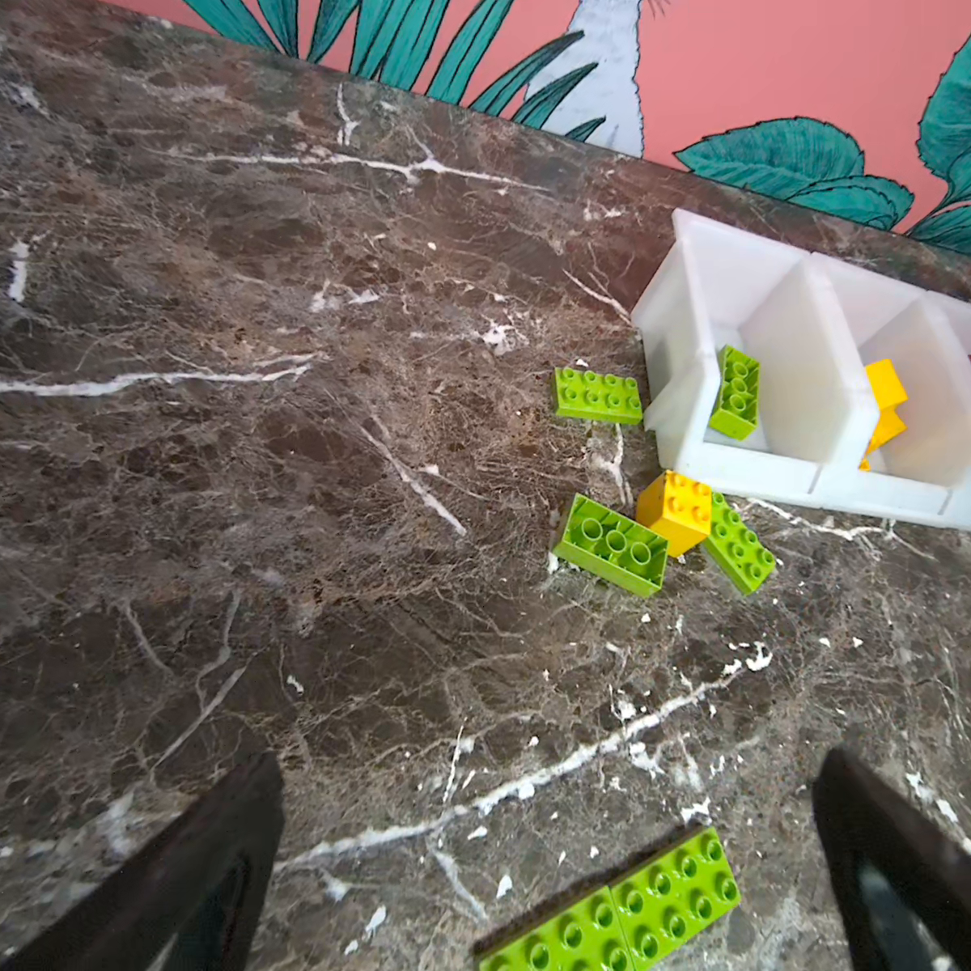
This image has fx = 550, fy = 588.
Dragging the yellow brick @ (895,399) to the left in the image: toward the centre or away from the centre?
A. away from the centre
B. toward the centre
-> B
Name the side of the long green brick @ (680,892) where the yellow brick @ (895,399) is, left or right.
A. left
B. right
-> B
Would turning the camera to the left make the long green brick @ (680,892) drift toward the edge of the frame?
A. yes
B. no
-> A
